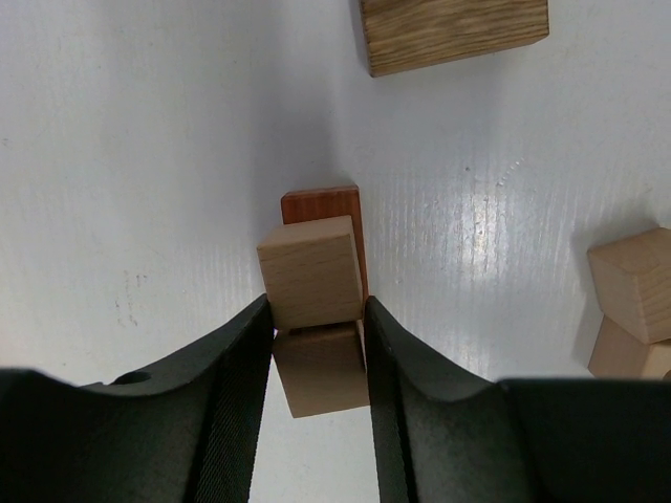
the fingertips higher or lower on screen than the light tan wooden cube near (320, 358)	higher
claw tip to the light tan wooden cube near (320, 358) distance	2.2 cm
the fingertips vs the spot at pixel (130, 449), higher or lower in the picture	higher
